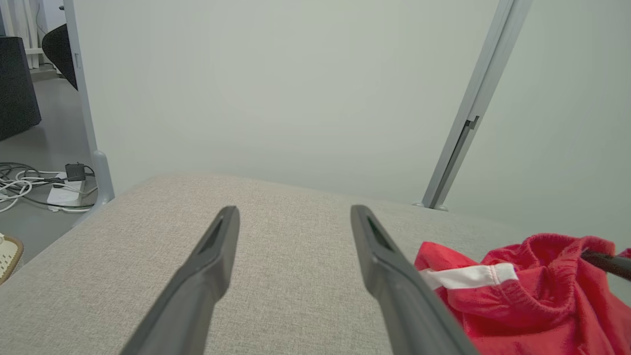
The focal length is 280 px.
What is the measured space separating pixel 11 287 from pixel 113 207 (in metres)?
0.156

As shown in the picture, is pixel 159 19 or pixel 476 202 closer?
pixel 159 19

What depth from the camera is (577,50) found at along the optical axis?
0.667m

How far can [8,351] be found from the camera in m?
0.193

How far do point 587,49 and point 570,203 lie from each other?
16.50 inches

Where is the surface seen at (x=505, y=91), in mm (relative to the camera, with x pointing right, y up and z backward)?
(466, 211, -713)

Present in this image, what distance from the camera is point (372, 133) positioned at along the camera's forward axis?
759mm

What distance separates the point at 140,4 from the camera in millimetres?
644

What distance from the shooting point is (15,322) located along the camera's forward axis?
0.706 feet

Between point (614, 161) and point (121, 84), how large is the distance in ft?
4.376

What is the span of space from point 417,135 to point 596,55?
43.9 centimetres

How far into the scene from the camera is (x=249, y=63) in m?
0.698

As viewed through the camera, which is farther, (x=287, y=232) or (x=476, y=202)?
(x=476, y=202)

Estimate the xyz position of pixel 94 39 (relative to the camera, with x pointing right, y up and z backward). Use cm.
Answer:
(-54.9, 34.6, -67.2)

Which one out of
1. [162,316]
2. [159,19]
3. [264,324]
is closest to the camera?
[162,316]

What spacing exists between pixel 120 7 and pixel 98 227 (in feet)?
1.920

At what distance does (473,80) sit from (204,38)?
65.7cm

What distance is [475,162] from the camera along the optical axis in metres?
0.790

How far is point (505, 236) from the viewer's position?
0.467 metres

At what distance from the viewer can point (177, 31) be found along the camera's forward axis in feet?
2.190

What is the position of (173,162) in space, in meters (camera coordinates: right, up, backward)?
(-0.417, 0.046, -0.808)

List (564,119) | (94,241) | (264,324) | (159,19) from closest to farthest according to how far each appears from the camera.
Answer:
(264,324) → (94,241) → (159,19) → (564,119)

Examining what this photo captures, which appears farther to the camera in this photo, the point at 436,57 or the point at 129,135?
the point at 129,135
